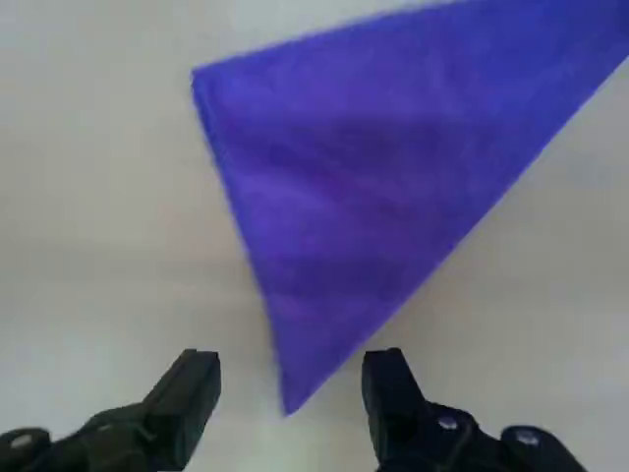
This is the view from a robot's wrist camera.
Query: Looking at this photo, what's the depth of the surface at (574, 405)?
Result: The camera is separated from the surface at (574, 405) by 12.3 inches.
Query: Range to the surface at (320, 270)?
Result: The distance from the camera to the surface at (320, 270) is 11.2 inches.
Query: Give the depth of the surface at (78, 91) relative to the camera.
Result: From the viewpoint of this photo, the surface at (78, 91) is 9.8 inches away.
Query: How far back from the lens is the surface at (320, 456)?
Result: In this image, the depth of the surface at (320, 456) is roughly 14.8 inches.
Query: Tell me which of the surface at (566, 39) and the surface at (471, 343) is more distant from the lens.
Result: Looking at the surface at (566, 39) and the surface at (471, 343), the one further back is the surface at (471, 343).
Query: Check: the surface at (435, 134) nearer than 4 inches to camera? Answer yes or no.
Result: no
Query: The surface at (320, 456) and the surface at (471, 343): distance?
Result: The straight-line distance between the surface at (320, 456) and the surface at (471, 343) is 7.7 inches.
